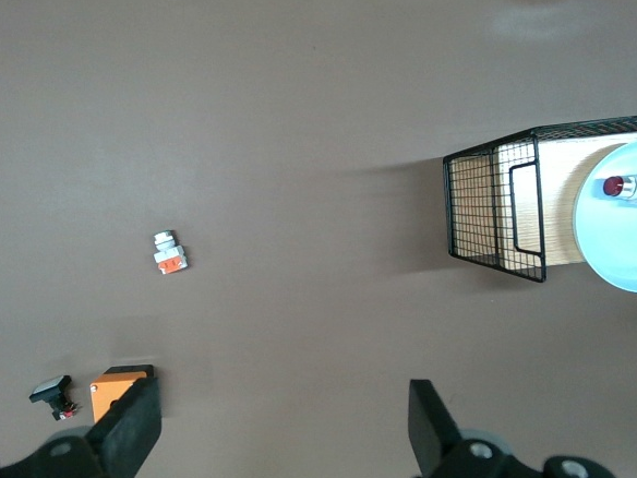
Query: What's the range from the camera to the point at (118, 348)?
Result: 66.4cm
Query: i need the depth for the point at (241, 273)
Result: 66.4cm
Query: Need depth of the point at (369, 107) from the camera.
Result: 65.3cm
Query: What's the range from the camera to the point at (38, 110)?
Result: 62.7cm
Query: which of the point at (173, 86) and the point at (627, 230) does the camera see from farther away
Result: The point at (173, 86)
